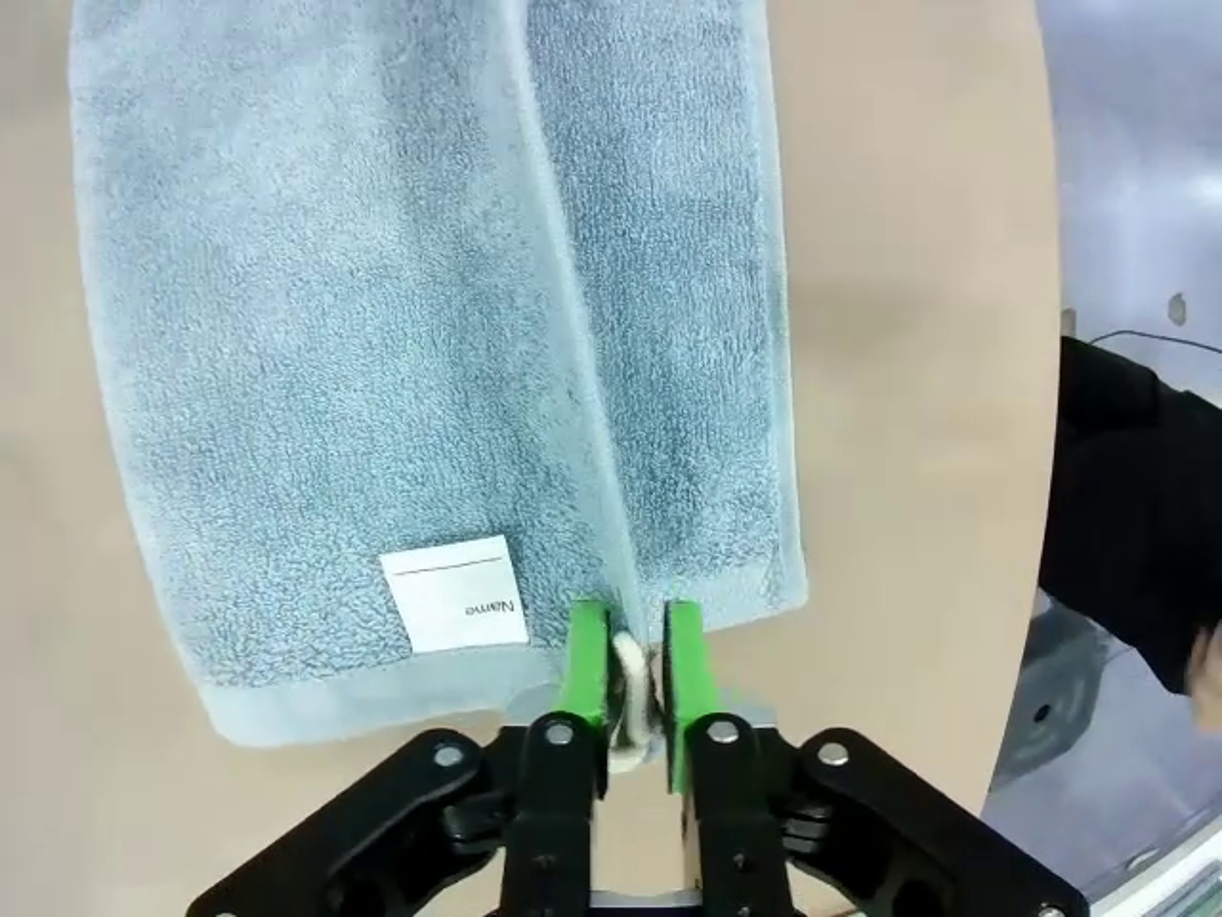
**Question:** open gripper how much for the white tag seen at 455,591? Answer in a sentence.
**Answer:** From the image, the width of the white tag seen at 455,591 is estimated at 34 mm.

**Question:** Quick check: how far is the white tag seen at 455,591 from the blue towel seen at 434,268? Answer in a sentence.
**Answer:** The straight-line distance between the white tag seen at 455,591 and the blue towel seen at 434,268 is 85 mm.

**Question:** Of the blue towel seen at 434,268 and the white tag seen at 455,591, which lies nearer to the camera? Answer in a sentence.
**Answer:** Comparing the blue towel seen at 434,268 with the white tag seen at 455,591, the nearer to the camera is the blue towel.

